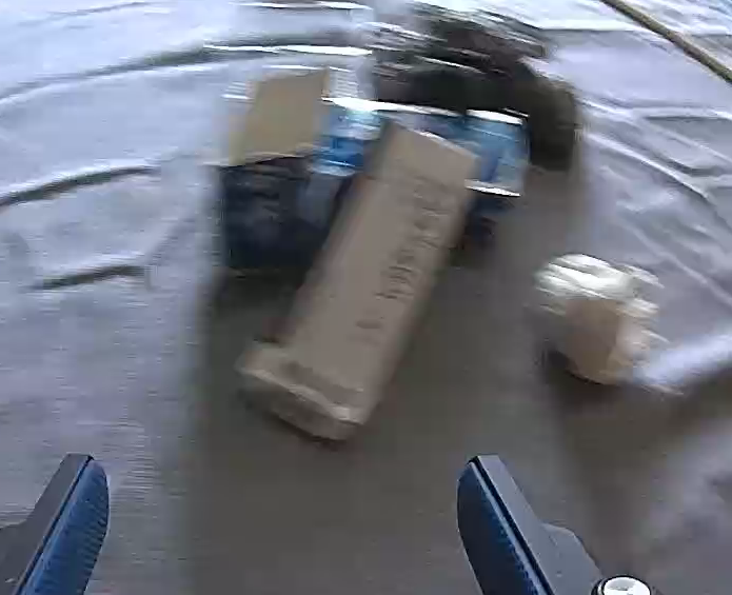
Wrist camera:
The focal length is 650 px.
Prompt: What depth would a depth sensor at the camera report for the point seen at [279, 196], in millimetres?
Response: 236 mm.

Prompt: Which is farther from the spot the photo was taken from, the point at [205, 40] or the point at [533, 146]?
Response: The point at [205, 40].

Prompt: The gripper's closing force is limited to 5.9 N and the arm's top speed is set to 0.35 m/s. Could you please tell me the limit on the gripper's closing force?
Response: 5.9 N

Prompt: how far away is the point seen at [279, 196] from the point at [533, 146]
I need it in millimetres.
Response: 160 mm.

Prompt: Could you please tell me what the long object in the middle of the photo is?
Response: A brown cardboard box

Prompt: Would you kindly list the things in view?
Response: There are cardboard boxes, some blue-and-white items, a dark blurry object, a whitish bundle with a brown patch, wrinkled greyish sheeting and two gripper fingers.

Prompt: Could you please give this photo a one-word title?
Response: Clutter

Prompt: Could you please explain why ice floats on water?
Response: Ice floats because water expands as it freezes, making ice less dense than liquid water.

Prompt: Find the distance between the point at [64, 27] and the camera. I need it in millimetres.
Response: 421 mm.

